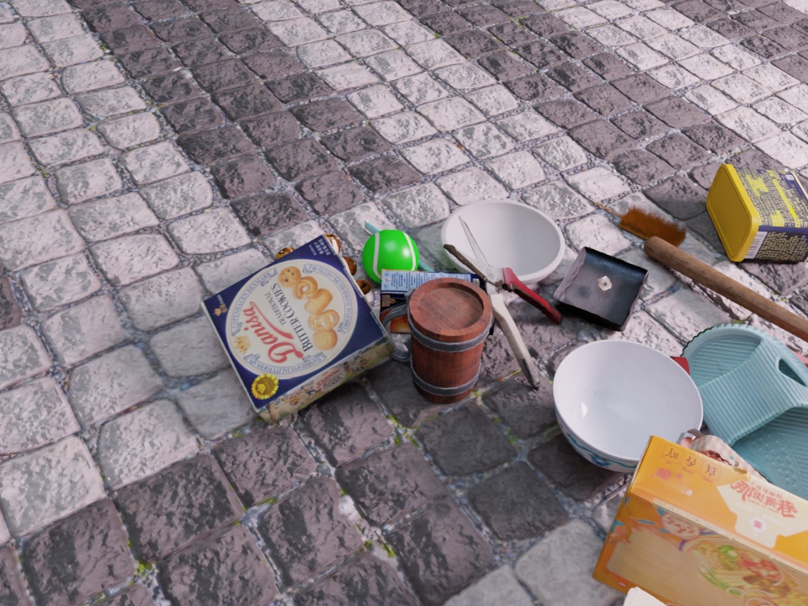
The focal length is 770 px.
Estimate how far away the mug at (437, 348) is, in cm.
78.0
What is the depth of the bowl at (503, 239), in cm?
93.7
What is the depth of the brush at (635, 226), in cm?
103.1
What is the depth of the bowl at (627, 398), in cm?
75.7
